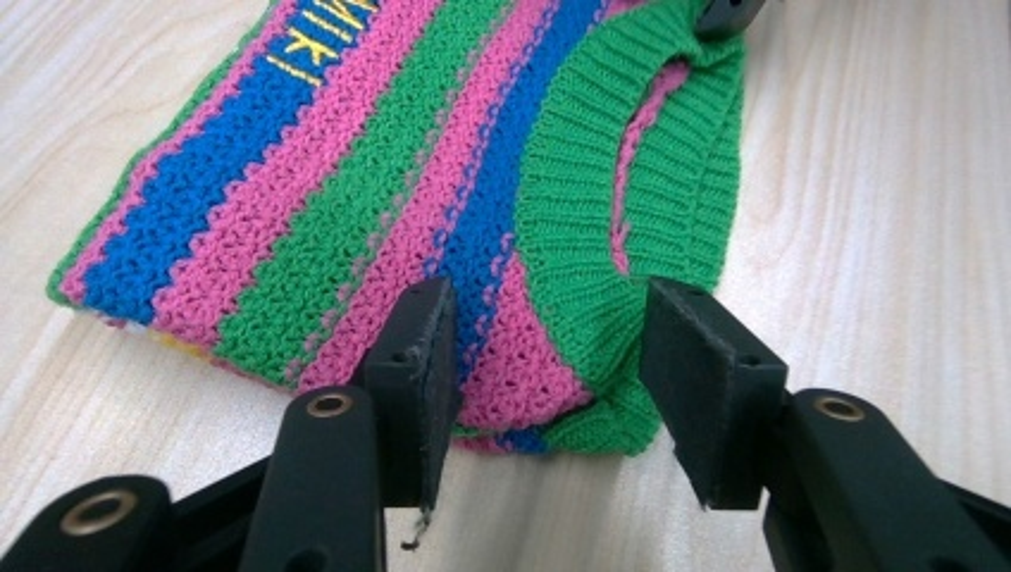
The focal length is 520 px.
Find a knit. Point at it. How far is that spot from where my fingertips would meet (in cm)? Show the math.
Where the fingertips would meet: pixel (549, 320), depth ≈ 11.4 cm
Knit: pixel (482, 141), depth ≈ 11.5 cm
Forward = object depth − fingertip depth = 11.5 − 11.4 = 0.1 cm
Right of the fingertips ≈ -1.5 cm
Down from the fingertips ≈ -3.9 cm
Straight-line distance = √(forward² + right² + down²) = √(0.1² + (-1.5)² + (-3.9)²) = 4.2 cm
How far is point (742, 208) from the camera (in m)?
0.14
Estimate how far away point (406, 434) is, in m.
0.07
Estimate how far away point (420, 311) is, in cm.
8.3
